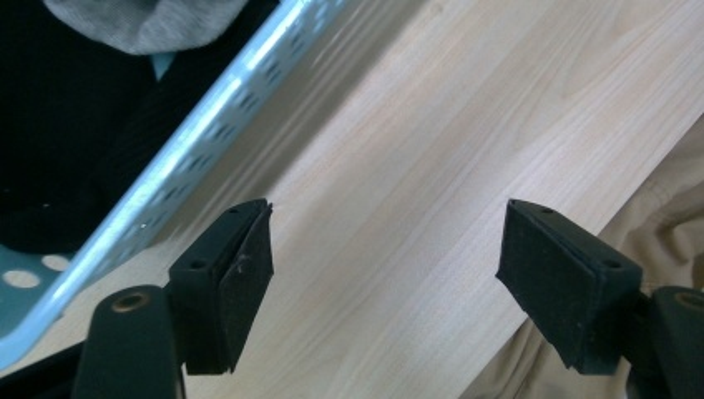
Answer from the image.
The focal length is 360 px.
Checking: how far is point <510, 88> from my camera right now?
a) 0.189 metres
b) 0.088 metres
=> a) 0.189 metres
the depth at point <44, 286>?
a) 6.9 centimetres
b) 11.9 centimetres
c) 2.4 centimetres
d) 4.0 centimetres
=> b) 11.9 centimetres
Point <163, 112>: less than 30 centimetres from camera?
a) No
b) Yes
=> b) Yes
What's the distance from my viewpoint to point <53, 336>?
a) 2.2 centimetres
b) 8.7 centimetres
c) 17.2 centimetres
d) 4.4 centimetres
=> c) 17.2 centimetres
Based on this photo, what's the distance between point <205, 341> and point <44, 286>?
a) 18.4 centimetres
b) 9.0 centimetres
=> b) 9.0 centimetres
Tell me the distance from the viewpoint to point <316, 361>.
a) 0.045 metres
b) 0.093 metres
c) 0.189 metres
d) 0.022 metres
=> c) 0.189 metres
